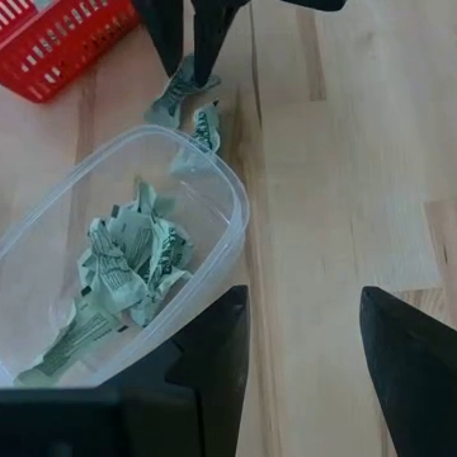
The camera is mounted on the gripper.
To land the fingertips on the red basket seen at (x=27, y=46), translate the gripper 17 cm left, 8 cm up and 19 cm forward.
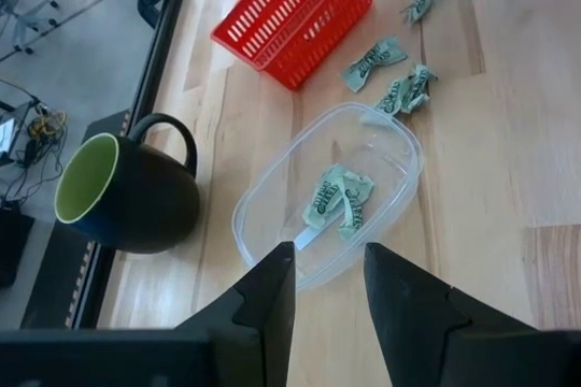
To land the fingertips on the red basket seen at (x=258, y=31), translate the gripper 6 cm left, 10 cm up and 34 cm forward.
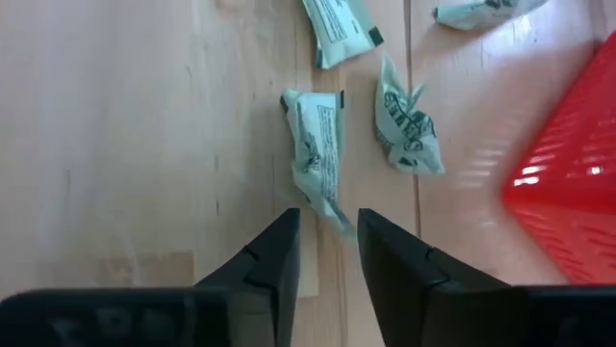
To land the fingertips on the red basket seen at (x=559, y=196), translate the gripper 8 cm right, 1 cm up and 1 cm forward.
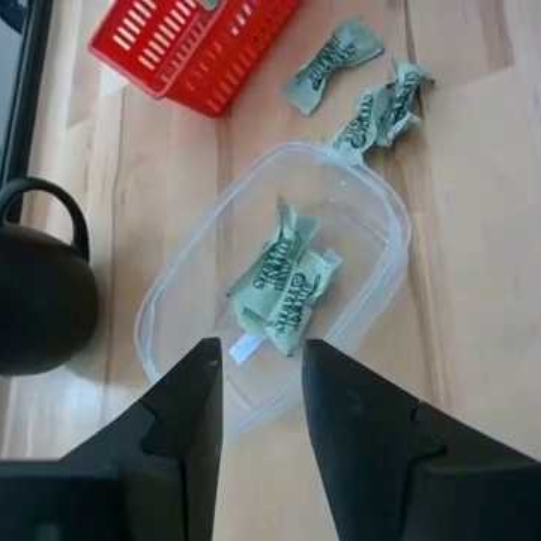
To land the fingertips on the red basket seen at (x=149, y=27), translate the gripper 6 cm left, 11 cm up and 31 cm forward.
